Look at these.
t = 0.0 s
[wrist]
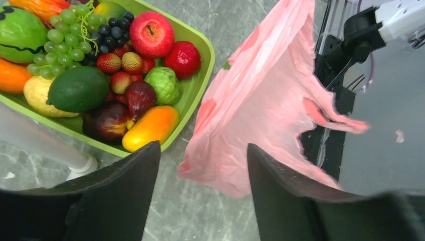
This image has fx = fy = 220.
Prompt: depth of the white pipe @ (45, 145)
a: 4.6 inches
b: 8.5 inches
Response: b

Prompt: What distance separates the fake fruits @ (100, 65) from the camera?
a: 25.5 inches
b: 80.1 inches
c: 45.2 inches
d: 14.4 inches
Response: d

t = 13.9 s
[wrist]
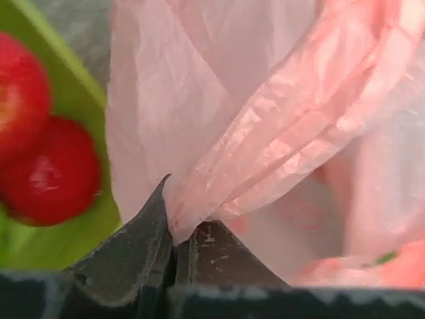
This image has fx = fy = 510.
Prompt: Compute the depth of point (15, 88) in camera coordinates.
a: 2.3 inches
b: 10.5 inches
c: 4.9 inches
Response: b

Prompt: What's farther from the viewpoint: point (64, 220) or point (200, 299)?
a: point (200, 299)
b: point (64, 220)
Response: b

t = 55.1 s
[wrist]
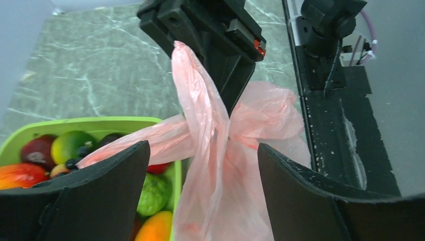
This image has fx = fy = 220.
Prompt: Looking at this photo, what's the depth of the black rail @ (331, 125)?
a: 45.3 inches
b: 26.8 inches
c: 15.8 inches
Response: c

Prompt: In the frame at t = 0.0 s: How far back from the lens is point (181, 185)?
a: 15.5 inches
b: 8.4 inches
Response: a

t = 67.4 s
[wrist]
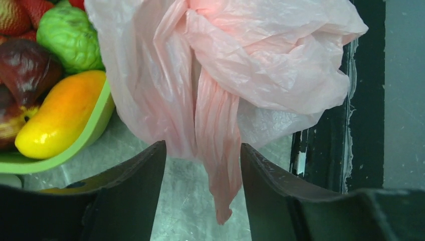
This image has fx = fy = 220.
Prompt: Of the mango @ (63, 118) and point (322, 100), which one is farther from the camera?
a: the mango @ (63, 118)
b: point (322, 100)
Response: a

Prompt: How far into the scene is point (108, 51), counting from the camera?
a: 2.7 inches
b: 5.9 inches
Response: b

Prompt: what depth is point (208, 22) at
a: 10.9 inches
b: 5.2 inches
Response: b

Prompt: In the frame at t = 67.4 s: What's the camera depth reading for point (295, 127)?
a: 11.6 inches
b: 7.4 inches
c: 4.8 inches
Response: b

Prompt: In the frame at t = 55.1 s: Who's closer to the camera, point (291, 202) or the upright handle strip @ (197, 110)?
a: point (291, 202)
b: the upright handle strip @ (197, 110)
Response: a

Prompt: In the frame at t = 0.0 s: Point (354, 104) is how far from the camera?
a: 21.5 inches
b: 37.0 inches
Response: a

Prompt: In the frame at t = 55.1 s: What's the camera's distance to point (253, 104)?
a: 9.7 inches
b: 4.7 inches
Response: a

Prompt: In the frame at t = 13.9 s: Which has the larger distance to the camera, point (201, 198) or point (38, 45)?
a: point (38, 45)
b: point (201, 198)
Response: a

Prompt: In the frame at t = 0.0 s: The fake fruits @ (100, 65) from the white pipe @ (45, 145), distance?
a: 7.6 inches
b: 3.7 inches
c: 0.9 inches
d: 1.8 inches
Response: a

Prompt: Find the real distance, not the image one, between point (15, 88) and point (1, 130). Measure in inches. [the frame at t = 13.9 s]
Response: 0.9 inches

